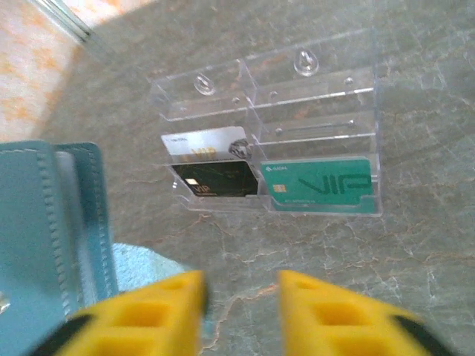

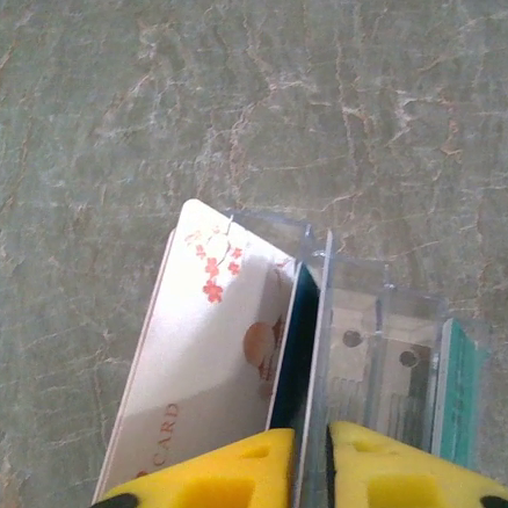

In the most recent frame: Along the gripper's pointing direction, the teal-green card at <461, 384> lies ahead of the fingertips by 7 cm.
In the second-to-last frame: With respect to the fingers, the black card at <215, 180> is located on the left.
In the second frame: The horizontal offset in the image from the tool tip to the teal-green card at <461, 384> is 6 cm to the right.
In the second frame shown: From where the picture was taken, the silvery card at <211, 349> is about 11 cm away.
